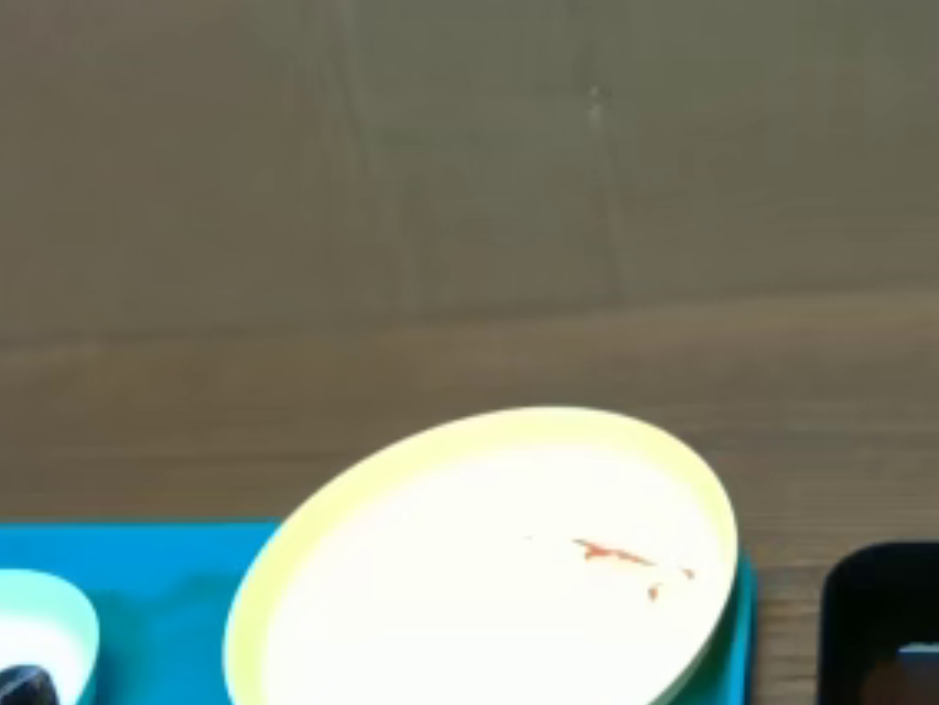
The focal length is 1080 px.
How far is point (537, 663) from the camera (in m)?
0.362
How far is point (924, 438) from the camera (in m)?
0.465
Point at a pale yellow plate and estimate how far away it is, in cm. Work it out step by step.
Pixel: (477, 604)
Opposite edges: (233, 691), (732, 524)
Apparent size = √((732 - 233)² + (691 - 524)²) = 526 px
Physical size ≈ 18.1 cm
Distance = focal length · physical size / apparent size = 1080 · 18.1 / 526 = 37.2 cm
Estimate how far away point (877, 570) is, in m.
0.336
